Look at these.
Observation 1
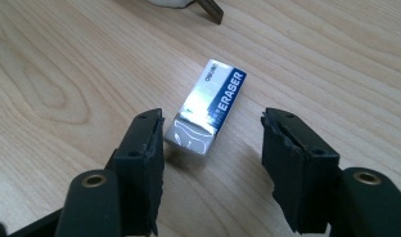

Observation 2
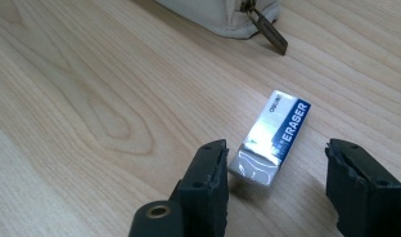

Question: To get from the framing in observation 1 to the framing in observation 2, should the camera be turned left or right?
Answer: Left.

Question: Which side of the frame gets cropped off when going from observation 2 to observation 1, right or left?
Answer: Left.

